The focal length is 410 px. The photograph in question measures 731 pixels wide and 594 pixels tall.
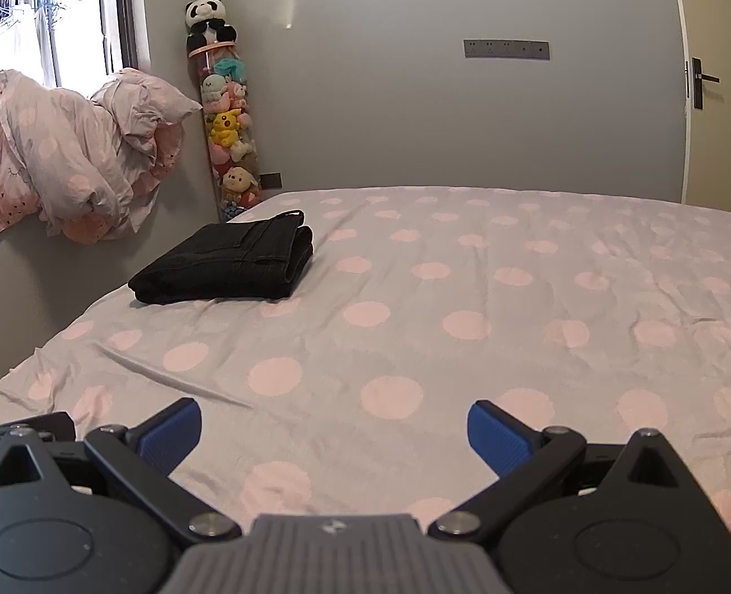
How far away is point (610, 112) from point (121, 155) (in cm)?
222.2

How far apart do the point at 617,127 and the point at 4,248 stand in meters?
2.64

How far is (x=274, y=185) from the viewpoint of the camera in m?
2.33

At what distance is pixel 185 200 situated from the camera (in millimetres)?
2021

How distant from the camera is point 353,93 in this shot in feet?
6.50

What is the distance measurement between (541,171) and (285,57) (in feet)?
4.75

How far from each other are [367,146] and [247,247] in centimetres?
154.2

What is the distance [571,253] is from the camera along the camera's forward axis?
0.79 m

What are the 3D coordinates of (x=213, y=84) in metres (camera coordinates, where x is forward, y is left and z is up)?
(1.909, 0.777, 1.120)

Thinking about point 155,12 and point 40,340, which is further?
point 155,12

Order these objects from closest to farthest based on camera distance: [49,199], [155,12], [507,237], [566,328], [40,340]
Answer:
1. [566,328]
2. [507,237]
3. [49,199]
4. [40,340]
5. [155,12]

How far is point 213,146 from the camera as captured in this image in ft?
6.82

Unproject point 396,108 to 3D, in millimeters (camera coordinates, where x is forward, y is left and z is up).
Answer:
(1964, -165, 940)

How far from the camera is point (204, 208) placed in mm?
2182

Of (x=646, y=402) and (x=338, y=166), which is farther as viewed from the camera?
(x=338, y=166)

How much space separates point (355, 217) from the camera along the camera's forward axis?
1.07 meters

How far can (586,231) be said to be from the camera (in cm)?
89.8

